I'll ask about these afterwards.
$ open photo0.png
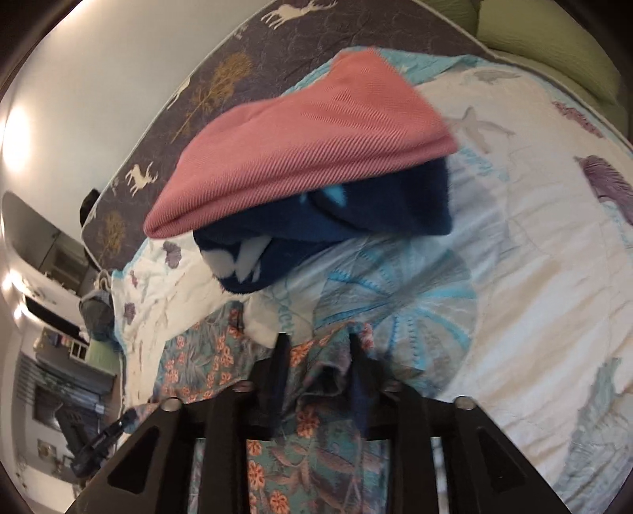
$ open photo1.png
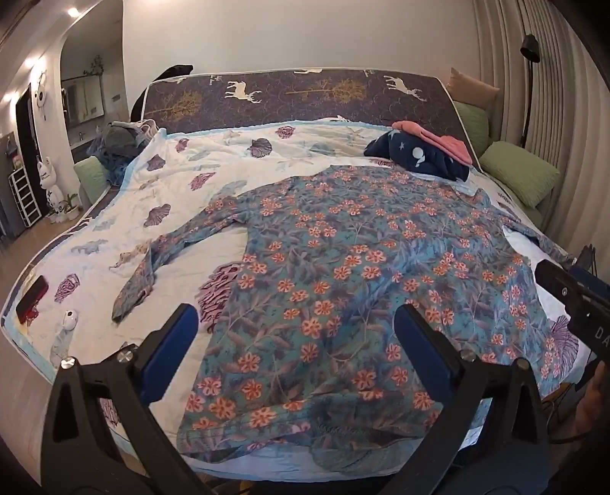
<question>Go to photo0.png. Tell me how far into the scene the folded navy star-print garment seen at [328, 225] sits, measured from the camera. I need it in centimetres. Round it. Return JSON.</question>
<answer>{"estimate_cm": 14}</answer>
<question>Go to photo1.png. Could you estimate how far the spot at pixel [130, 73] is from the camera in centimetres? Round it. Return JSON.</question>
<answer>{"estimate_cm": 112}</answer>
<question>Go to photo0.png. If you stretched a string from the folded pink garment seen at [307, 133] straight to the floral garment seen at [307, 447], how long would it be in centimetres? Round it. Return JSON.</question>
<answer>{"estimate_cm": 17}</answer>
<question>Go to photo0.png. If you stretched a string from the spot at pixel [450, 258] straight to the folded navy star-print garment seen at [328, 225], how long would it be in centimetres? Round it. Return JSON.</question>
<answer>{"estimate_cm": 8}</answer>
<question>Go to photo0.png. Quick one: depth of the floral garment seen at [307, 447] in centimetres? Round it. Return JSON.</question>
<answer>{"estimate_cm": 11}</answer>
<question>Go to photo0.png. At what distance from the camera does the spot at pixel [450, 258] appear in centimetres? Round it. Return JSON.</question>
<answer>{"estimate_cm": 13}</answer>
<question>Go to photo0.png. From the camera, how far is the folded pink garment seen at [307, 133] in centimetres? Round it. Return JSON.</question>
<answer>{"estimate_cm": 11}</answer>
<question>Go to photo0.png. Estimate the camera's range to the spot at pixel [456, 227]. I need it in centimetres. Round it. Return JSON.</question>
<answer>{"estimate_cm": 14}</answer>
